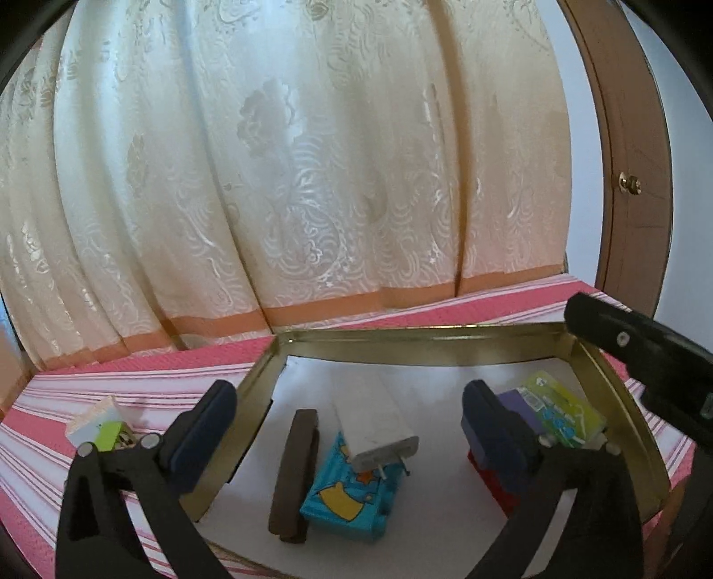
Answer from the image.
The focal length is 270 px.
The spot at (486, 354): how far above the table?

1.7 cm

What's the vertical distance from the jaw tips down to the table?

8.6 cm

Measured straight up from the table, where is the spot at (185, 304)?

6.4 cm

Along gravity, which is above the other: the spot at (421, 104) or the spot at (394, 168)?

the spot at (421, 104)

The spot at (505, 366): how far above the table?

0.0 cm

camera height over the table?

17.1 cm

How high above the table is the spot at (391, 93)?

28.4 cm

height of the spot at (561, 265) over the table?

1.9 cm

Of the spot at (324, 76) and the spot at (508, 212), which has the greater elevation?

the spot at (324, 76)

